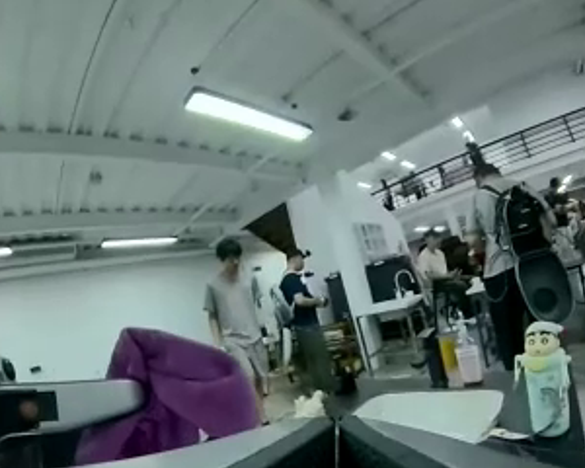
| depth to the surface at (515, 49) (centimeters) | 221.9 |
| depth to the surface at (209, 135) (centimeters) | 293.7 |
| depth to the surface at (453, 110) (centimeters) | 278.3 |
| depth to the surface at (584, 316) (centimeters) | 192.9 |
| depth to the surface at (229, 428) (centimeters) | 17.2 |
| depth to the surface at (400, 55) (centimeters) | 229.1 |
